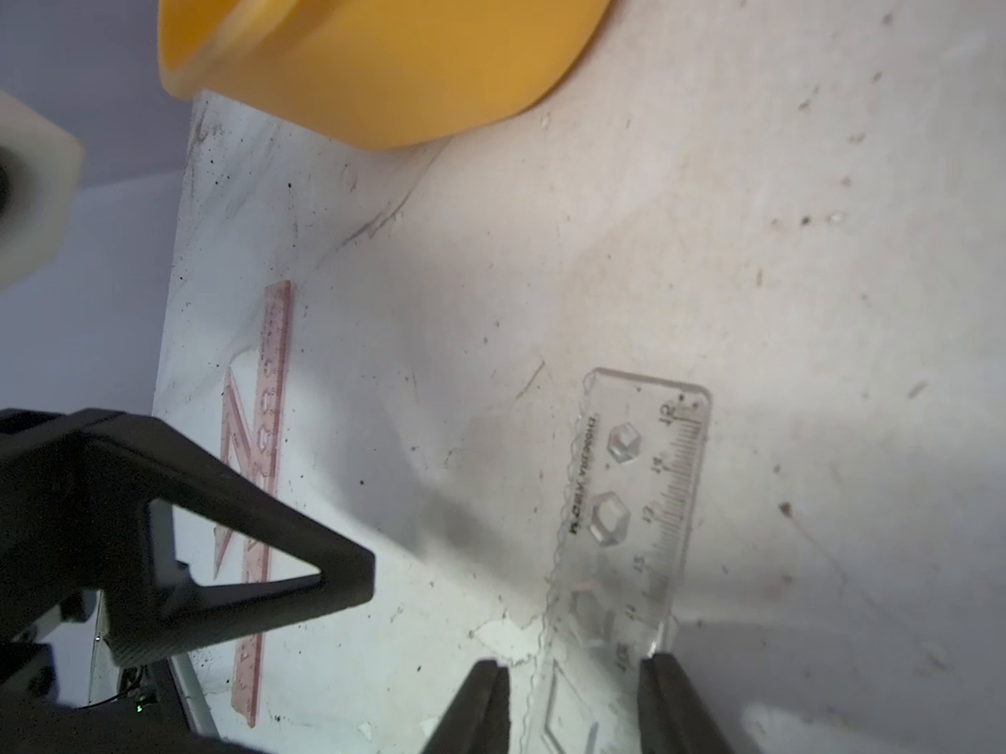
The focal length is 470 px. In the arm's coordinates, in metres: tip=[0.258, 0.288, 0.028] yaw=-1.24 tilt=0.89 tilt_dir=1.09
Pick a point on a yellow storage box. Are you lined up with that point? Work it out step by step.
Yellow storage box: at (377, 65)
Spot straight below the gripper: (614, 663)
Offset right in the image ≈ -0.032 m
Offset up in the image ≈ 0.125 m
Image right, in the arm's axes = (cos(yaw), sin(yaw)) = (cos(-1.24), sin(-1.24)) = (0.325, -0.946)
Image up, in the arm's axes = (-sin(yaw), cos(yaw)) = (0.946, 0.325)
Move = offset right * image right + offset up * image up = -0.032 * (0.325, -0.946) + 0.125 * (0.946, 0.325) = (0.108, 0.071) m
Target = tip + move = (0.258, 0.288) + (0.108, 0.071) = (0.366, 0.359) m
Distance to move = sqrt(0.108^2 + 0.071^2) = 0.129 m
Lined up (within 0.02 m)? 0.129 >= 0.02, so no
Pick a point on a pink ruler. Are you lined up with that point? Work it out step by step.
Pink ruler: at (268, 408)
Spot straight below the gripper: (614, 663)
Offset right in the image ≈ -0.218 m
Offset up in the image ≈ 0.073 m
Image right, in the arm's axes = (cos(yaw), sin(yaw)) = (cos(-1.24), sin(-1.24)) = (0.325, -0.946)
Image up, in the arm's axes = (-sin(yaw), cos(yaw)) = (0.946, 0.325)
Move = offset right * image right + offset up * image up = -0.218 * (0.325, -0.946) + 0.073 * (0.946, 0.325) = (-0.002, 0.230) m
Target = tip + move = (0.258, 0.288) + (-0.002, 0.230) = (0.256, 0.518) m
Distance to move = sqrt((-0.002)^2 + 0.230^2) = 0.230 m
Lined up (within 0.02 m)? 0.230 >= 0.02, so no
